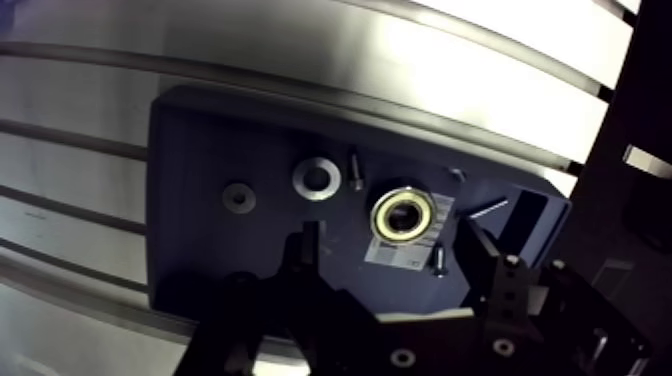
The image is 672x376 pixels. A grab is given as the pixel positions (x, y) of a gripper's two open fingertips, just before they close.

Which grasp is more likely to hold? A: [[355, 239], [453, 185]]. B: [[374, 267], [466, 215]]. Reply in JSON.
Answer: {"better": "A", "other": "slips"}

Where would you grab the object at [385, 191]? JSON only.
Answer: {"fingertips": [[350, 229], [450, 185]]}

